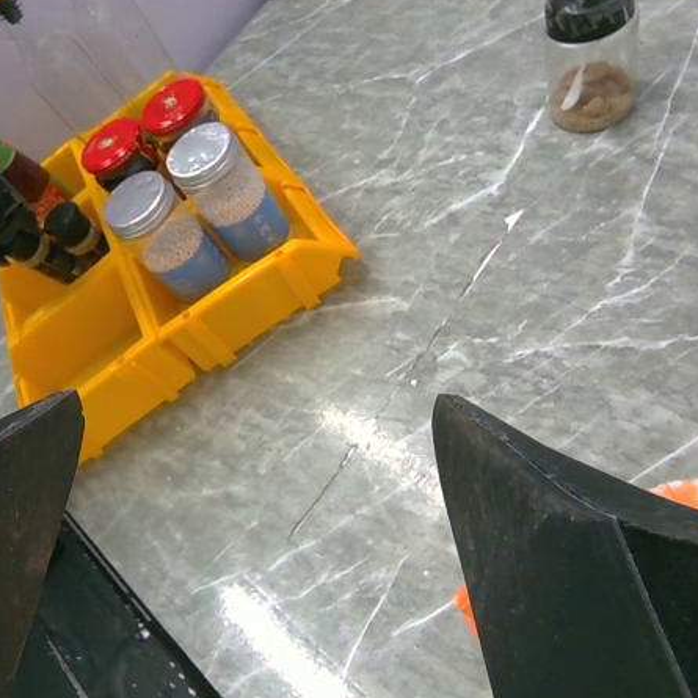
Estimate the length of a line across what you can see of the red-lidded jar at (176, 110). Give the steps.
Actual size ≈ 6.4 cm
Edges: (144, 131), (206, 93)
Size in the image = √((206 - 144)² + (131 - 93)²) = 73 px
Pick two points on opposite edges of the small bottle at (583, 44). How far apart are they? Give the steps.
Actual size ≈ 6.6 cm
Edges: (546, 44), (637, 44)
Size in the image = 637 - 546 = 91 px
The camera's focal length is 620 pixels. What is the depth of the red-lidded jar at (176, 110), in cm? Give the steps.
Distance from the camera = focal length · actual size / size in the image = 620 · 6.4 / 73 = 54.4 cm
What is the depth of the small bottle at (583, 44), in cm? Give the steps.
Distance from the camera = focal length · actual size / size in the image = 620 · 6.6 / 91 = 45.0 cm
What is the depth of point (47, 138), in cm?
77.7
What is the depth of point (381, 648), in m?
0.38
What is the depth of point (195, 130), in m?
0.49
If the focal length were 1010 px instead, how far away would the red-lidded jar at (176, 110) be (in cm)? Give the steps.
Distance from the camera = focal length · actual size / size in the image = 1010 · 6.4 / 73 = 88.5 cm
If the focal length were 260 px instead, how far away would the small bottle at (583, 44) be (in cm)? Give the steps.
Distance from the camera = focal length · actual size / size in the image = 260 · 6.6 / 91 = 18.9 cm
